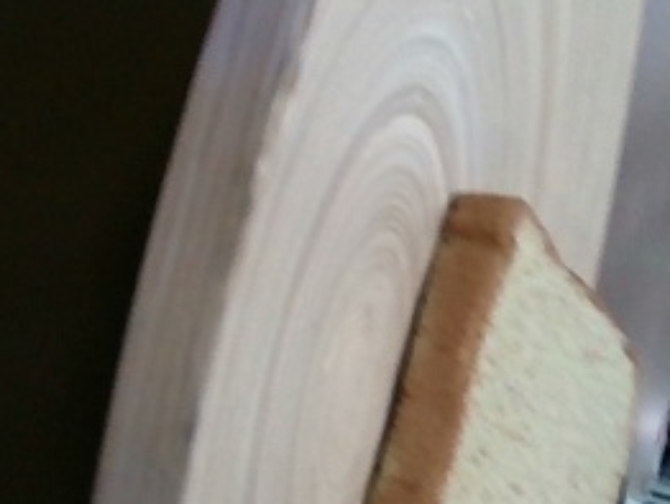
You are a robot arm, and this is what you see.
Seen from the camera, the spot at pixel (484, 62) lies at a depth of 22 centimeters.
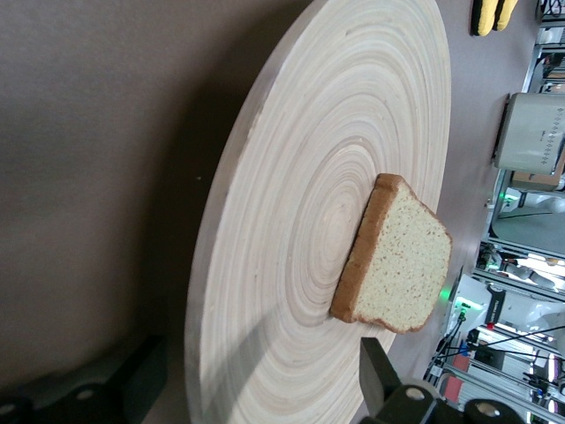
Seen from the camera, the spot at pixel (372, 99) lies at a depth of 21 centimeters.
